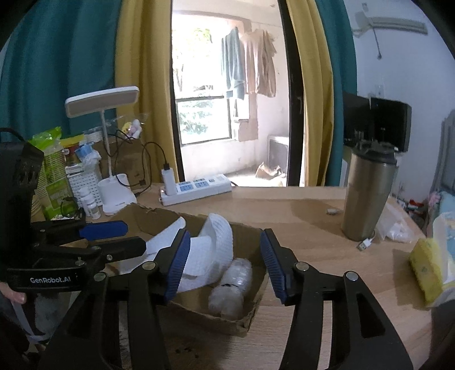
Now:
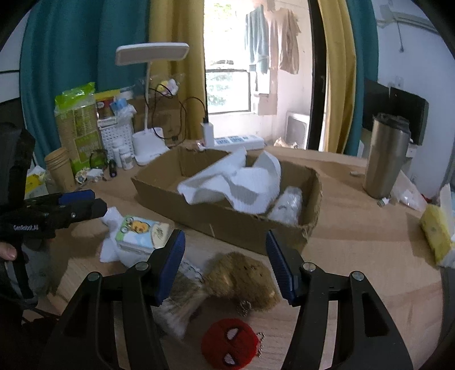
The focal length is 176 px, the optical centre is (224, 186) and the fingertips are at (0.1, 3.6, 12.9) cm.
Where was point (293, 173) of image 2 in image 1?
[246, 237]
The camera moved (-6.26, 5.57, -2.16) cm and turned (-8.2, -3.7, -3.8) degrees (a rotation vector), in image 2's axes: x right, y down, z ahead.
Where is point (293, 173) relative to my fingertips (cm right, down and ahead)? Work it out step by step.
Match in image 1: (246, 237)
Lens distortion: small
With the camera's turn undone = (246, 237) rotated by (8.2, 3.7, 3.8) degrees = (254, 213)
Shift in y = 213 - 173 = 40 px
Pixels from centre = 213 - 186 = 27 px
Depth = (focal length × move down - pixels from centre × move ahead) / shift = (176 × 5.57 - 27 × (-2.16)) / 40 = (980.32 - (-58.32)) / 40 = 1038.64 / 40 = 26.0 cm
Right of the camera ≈ 10.8 cm
Down from the camera ≈ -2.0 cm
Offset = (right, down, depth) - fingertips = (10.8, -2.0, 26.0) - (0.1, 3.6, 12.9) = (10.7, -5.6, 13.1) cm
If I closed now, would that point be between the fingertips? no
